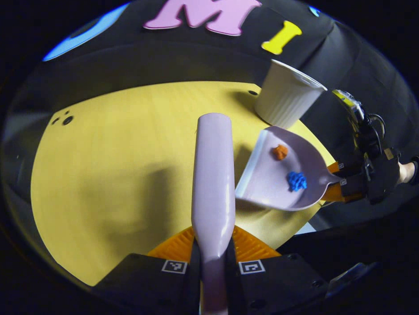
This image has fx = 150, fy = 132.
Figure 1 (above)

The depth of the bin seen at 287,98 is 33 cm.
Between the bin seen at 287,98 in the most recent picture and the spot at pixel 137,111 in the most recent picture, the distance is 45 cm.
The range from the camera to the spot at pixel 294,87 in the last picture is 29 cm.
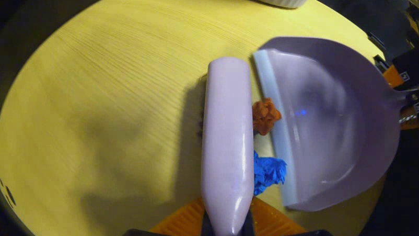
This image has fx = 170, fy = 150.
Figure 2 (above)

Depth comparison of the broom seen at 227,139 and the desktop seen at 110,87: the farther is the desktop.
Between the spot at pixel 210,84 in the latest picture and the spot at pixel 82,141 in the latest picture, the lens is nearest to the spot at pixel 210,84 in the latest picture.
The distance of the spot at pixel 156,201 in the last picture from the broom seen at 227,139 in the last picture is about 11 cm.
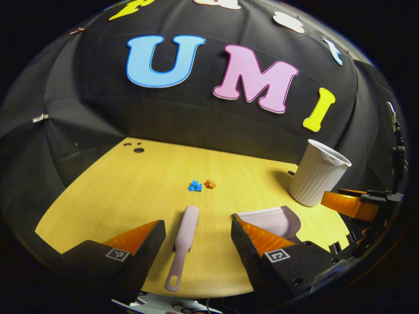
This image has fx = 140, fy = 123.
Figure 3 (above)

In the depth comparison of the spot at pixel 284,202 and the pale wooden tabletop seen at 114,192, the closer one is the pale wooden tabletop seen at 114,192.
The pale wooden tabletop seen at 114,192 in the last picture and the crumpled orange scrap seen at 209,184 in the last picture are 34 cm apart.
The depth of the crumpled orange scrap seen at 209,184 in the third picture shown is 50 cm.
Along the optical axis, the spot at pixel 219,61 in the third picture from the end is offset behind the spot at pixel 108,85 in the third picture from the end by 11 cm.
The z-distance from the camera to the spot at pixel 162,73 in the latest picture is 45 cm.
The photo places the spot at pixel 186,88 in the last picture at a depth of 51 cm.
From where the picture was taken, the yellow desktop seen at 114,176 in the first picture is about 26 cm away.
